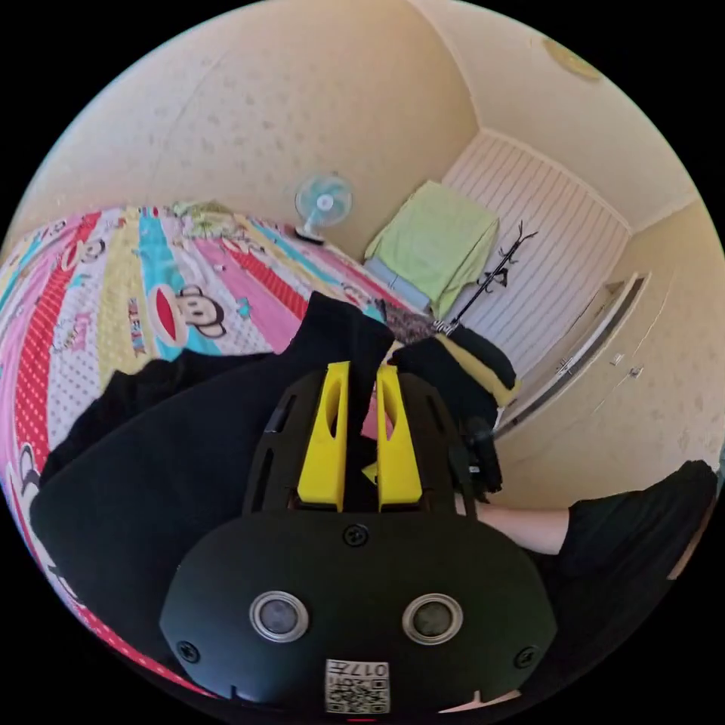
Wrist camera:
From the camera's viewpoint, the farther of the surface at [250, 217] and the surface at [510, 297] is the surface at [510, 297].
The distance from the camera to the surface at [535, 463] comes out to 1.00 metres.
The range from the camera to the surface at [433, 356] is 0.57 metres.
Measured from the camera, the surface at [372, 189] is 1.54 metres away.
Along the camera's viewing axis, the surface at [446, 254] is 1.87 metres out.
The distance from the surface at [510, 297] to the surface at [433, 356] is 2.13 metres.
